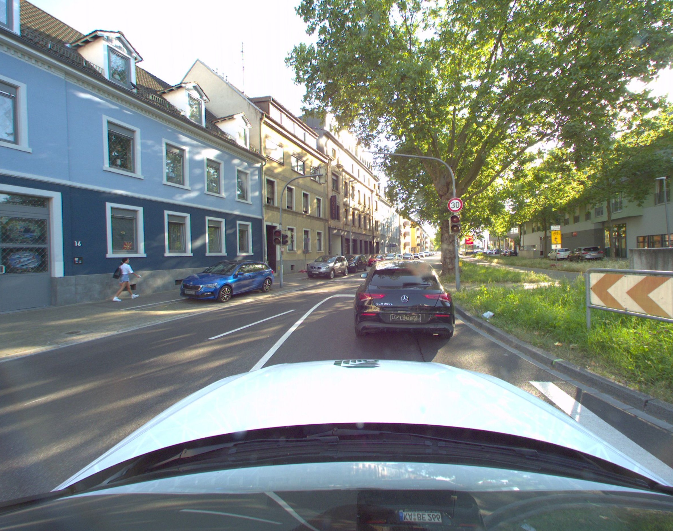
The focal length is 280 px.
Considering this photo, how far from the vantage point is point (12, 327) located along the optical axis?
285 inches

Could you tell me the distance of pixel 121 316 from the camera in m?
8.45

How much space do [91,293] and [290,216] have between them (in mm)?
13826

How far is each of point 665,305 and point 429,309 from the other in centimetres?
288

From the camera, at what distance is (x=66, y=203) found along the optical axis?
32.9 ft

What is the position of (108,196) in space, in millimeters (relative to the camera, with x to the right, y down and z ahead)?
(-8790, -2649, 11141)

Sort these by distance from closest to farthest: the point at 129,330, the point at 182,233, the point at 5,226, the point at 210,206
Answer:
the point at 129,330 → the point at 5,226 → the point at 182,233 → the point at 210,206

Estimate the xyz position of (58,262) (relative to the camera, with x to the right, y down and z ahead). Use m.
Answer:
(-9.31, -0.13, 9.88)

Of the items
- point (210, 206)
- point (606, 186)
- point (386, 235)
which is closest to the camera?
point (210, 206)

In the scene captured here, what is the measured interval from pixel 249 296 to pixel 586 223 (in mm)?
46917

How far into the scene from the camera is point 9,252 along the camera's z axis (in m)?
9.04

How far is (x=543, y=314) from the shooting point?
5.07 metres

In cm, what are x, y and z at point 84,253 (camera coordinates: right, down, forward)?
(-904, -44, 1051)

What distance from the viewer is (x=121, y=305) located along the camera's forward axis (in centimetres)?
989

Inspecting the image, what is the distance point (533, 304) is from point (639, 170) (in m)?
25.6

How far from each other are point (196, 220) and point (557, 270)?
21.9 m

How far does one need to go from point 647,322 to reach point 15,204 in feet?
51.7

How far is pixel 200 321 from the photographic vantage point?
7.71 meters

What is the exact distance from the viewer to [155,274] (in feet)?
41.8

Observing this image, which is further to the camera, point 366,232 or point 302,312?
point 366,232

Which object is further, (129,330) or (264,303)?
(264,303)

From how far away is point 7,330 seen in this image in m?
6.94

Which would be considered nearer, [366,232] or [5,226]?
[5,226]
